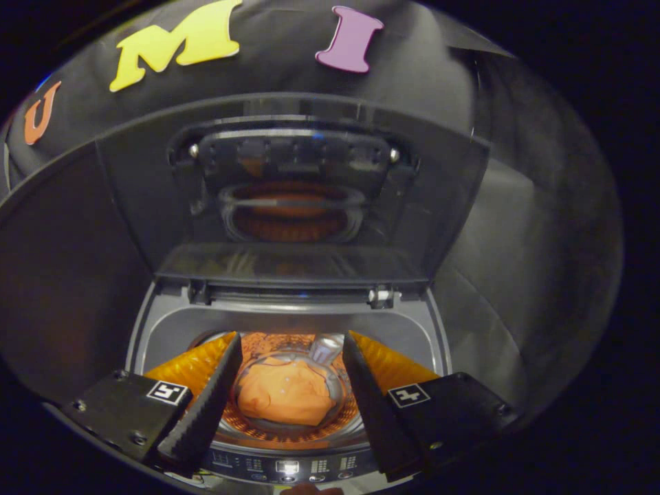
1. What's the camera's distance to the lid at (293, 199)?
The distance between the lens and the lid at (293, 199) is 193 millimetres.
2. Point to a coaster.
I don't see any coaster in this image.
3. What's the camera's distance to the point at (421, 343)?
The camera depth at the point at (421, 343) is 241 millimetres.
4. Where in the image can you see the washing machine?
(293, 326)
